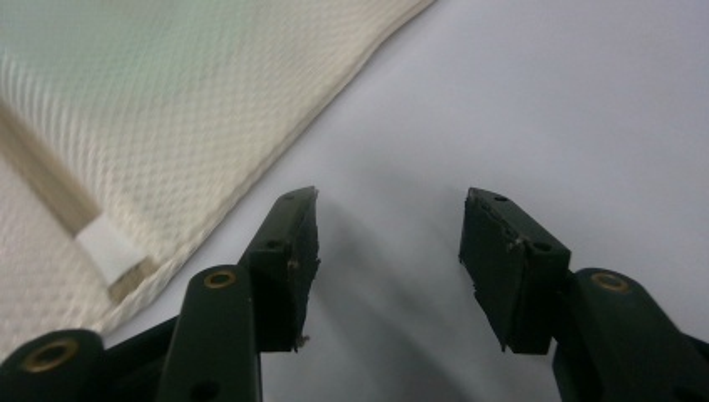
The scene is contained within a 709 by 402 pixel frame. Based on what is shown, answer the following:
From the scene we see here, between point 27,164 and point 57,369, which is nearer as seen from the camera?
point 57,369

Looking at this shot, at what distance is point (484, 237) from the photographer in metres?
0.085

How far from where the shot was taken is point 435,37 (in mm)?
160

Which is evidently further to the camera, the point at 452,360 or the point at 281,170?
the point at 281,170

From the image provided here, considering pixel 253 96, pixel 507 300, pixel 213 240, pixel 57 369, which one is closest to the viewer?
pixel 57 369

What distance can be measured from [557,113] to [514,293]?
0.097 metres

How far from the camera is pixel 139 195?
130mm

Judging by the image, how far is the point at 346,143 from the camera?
0.451 ft

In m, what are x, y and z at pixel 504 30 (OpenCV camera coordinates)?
(0.066, -0.075, 0.160)

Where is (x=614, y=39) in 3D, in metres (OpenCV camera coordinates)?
(0.112, -0.069, 0.155)

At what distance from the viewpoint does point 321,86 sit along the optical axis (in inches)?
5.67

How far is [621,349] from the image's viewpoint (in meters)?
0.051

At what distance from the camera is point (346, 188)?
0.129 meters

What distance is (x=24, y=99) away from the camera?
15.4 centimetres

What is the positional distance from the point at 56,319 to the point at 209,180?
0.065 meters

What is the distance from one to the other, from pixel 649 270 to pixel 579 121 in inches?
2.28

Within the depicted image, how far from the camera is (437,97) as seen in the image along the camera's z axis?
5.71 inches

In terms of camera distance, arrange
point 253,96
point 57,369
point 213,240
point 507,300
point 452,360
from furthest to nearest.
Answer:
point 253,96, point 213,240, point 452,360, point 507,300, point 57,369

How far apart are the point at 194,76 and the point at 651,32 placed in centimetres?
19.6

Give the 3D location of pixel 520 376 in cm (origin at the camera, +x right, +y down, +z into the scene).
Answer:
(4.6, 4.9, 10.1)

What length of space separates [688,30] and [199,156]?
0.683ft

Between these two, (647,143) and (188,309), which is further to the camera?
(647,143)

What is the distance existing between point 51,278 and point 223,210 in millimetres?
61
